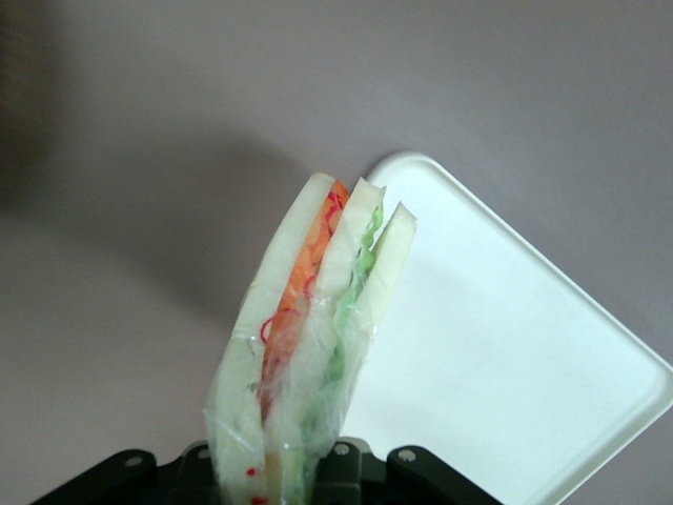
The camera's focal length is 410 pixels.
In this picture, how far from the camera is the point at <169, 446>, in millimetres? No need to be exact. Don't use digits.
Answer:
three hundred sixty-eight millimetres
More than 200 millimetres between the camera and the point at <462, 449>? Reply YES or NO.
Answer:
YES
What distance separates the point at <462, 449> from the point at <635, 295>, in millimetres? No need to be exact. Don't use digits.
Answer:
two hundred eighteen millimetres
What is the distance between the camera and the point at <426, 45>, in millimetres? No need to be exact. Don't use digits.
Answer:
two hundred ninety-nine millimetres
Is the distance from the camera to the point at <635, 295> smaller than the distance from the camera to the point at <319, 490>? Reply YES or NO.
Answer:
NO
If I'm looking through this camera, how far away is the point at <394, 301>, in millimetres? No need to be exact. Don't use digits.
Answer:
three hundred fifty-one millimetres
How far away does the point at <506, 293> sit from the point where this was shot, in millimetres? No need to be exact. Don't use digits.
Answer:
three hundred fifty-nine millimetres
